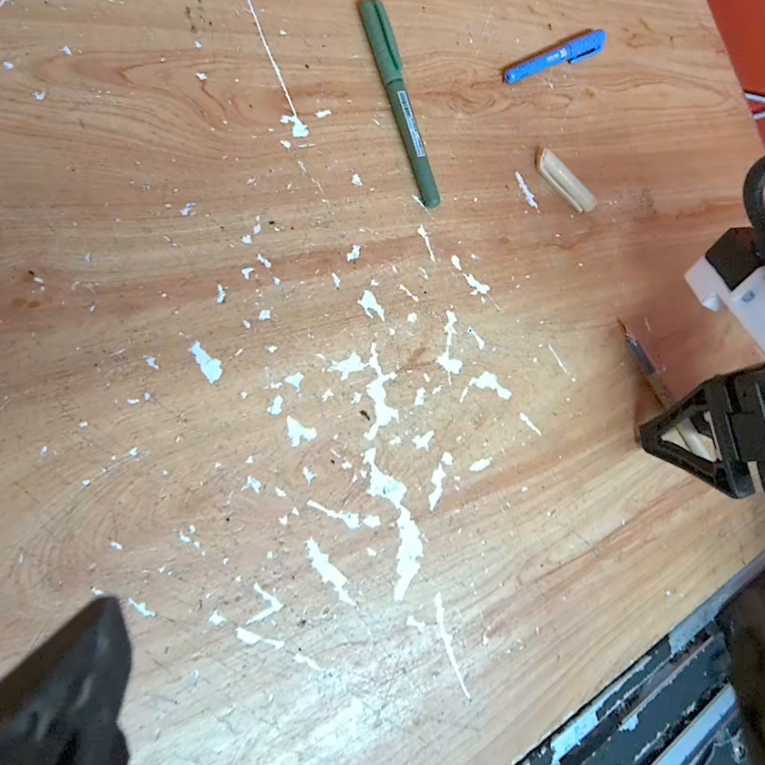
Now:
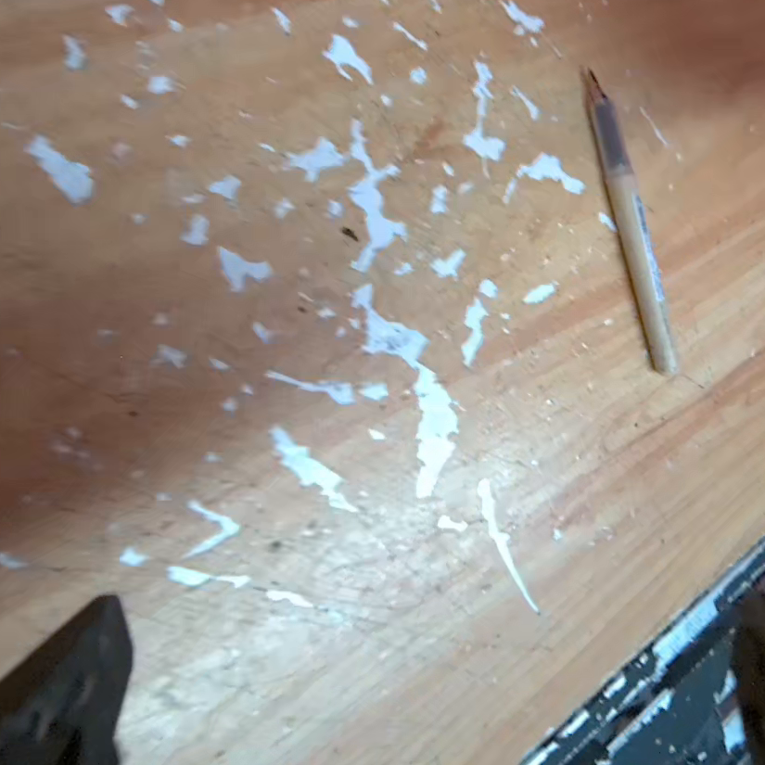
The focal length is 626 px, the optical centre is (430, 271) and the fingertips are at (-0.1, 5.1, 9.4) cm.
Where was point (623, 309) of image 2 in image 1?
[534, 481]
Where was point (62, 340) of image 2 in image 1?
[193, 468]
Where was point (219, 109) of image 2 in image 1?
[296, 331]
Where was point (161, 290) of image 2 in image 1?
[252, 441]
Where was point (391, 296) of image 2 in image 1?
[387, 458]
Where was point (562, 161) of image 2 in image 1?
[498, 377]
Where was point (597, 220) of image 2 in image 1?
[519, 418]
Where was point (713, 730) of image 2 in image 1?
out of view
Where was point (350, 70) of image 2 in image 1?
[372, 312]
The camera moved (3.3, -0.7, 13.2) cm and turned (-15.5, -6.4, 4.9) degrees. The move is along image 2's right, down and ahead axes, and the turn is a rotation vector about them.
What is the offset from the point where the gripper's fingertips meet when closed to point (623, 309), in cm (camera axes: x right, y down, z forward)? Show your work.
Same point in image 1: (534, 481)
Lens distortion: small, but non-square pixels can throw off triangulation
Depth ~ 26.3 cm
Right of the camera = (x - centre x) * depth / focal length = (623 - 430) * 26.3 / 626 = 8.1 cm
Down from the camera = (y - centre y) * depth / focal length = (309 - 271) * 26.3 / 626 = 1.6 cm
Offset = (right, down, depth) - fingertips = (8.1, 1.6, 26.3) - (-0.1, 5.1, 9.4) = (8.2, -3.5, 16.9) cm
Between the fingers? no
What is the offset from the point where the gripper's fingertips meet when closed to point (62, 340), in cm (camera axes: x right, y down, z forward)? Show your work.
Same point in image 1: (193, 468)
Lens distortion: small
Corrected for the turn = (193, 468) rotated by (15.5, 6.4, -4.9) degrees = (289, 304)
Shift in x = 289 - 62 = 227 px
Pixels from centre = 289 - 430 = -141 px
Depth = (focal length * move right - pixels from centre * move ahead) / shift = (626 * 3.3 - (-141) * 13.2) / 227 = (2065.8 - (-1861.2)) / 227 = 3927 / 227 = 17.3 cm
Right of the camera = (x - centre x) * depth / focal length = (62 - 430) * 17.3 / 626 = -10.2 cm
Down from the camera = (y - centre y) * depth / focal length = (340 - 271) * 17.3 / 626 = 1.9 cm
Offset = (right, down, depth) - fingertips = (-10.2, 1.9, 17.3) - (-0.1, 5.1, 9.4) = (-10.1, -3.2, 7.9) cm
Between the fingers? no
